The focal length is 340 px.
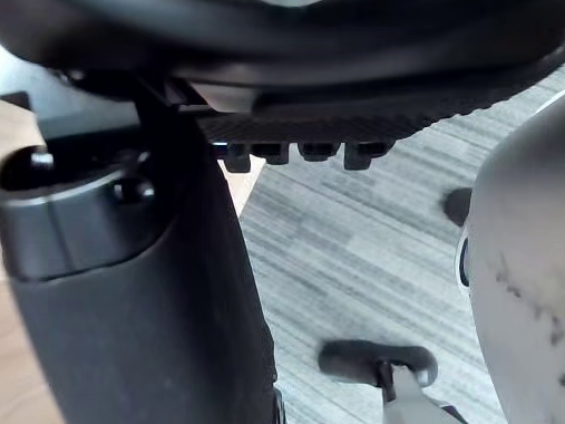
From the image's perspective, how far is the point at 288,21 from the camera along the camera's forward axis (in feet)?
0.141

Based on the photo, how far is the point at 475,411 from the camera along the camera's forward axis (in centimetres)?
54.2

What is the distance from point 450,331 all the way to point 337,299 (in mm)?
189

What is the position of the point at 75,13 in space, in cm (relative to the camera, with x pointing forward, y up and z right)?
(4.0, 2.4, -2.5)

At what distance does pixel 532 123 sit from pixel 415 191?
436 millimetres

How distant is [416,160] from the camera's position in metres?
0.586

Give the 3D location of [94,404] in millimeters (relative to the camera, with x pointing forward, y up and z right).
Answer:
(53, -32, -31)

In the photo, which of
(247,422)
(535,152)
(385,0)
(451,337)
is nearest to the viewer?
(385,0)

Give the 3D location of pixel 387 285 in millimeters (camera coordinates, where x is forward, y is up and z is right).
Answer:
(587, -127, 182)

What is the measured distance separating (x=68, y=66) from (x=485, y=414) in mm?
699

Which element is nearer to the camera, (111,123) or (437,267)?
(111,123)

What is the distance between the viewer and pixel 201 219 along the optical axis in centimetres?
5.6

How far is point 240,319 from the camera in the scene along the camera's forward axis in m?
0.063

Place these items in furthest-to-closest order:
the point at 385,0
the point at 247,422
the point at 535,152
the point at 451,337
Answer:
1. the point at 451,337
2. the point at 535,152
3. the point at 247,422
4. the point at 385,0

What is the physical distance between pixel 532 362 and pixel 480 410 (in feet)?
1.772

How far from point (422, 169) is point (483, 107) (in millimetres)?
554

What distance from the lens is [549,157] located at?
132mm

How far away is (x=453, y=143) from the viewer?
570 mm

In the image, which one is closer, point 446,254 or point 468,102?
point 468,102

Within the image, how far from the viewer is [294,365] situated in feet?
2.035

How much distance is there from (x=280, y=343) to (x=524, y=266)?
1.821 feet

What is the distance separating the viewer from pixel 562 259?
117 mm
